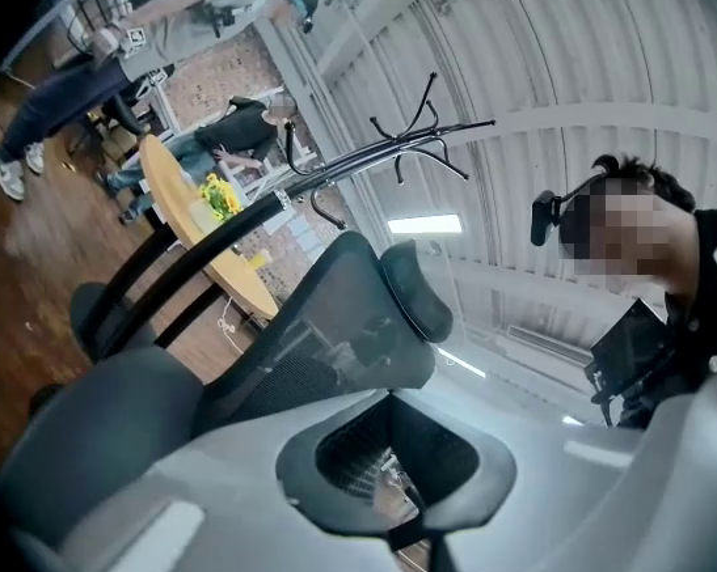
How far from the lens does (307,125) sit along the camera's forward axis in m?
2.373

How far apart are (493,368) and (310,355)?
3735 millimetres

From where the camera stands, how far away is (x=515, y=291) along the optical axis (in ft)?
5.844

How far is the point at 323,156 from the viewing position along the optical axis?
256.1 cm

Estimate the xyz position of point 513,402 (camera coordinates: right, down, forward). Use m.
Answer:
(2.702, 2.117, 2.604)

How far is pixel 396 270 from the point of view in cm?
48.4

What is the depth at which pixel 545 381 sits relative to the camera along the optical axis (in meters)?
1.833

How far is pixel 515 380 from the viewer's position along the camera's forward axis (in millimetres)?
2555

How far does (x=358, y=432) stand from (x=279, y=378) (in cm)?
29.7

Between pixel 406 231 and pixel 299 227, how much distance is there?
1435 millimetres

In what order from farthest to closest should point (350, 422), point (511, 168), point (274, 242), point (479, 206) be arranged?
point (274, 242) → point (479, 206) → point (511, 168) → point (350, 422)

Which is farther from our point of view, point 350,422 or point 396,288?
point 396,288

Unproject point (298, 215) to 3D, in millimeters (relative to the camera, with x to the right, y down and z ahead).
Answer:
(-827, -953, 2607)

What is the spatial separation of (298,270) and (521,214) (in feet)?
8.909

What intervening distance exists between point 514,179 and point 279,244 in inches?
107.39

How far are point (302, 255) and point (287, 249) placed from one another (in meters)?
0.214

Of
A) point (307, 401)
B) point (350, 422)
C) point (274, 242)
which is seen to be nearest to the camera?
point (350, 422)

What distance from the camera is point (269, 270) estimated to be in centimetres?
254.4

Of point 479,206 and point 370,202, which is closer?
point 479,206

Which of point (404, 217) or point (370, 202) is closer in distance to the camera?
point (404, 217)

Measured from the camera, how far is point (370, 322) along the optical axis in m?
0.455

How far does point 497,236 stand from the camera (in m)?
1.823

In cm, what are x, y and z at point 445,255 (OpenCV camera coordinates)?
(107.1, -38.2, 231.5)
